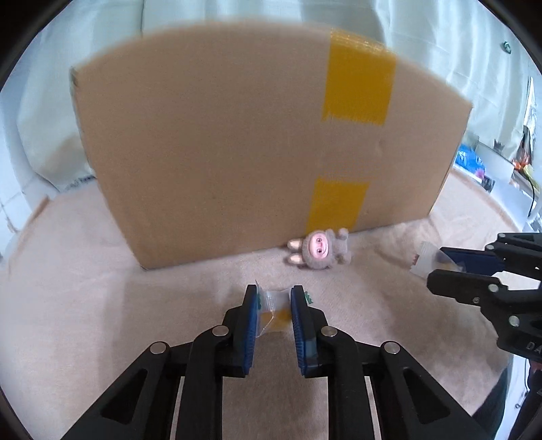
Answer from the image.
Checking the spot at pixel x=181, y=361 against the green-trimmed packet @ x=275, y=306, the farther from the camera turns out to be the green-trimmed packet @ x=275, y=306.
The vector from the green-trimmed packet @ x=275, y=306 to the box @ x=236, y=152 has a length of 93 millimetres.
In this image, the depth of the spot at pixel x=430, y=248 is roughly 129 millimetres.
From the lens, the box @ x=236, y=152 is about 109 millimetres away.
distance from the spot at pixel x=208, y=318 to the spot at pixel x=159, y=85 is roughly 143 millimetres
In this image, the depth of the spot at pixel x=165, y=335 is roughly 116 millimetres.
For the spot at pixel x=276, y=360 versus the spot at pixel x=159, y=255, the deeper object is the spot at pixel x=159, y=255.
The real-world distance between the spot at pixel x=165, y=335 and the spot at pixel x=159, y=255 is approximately 62 millimetres.
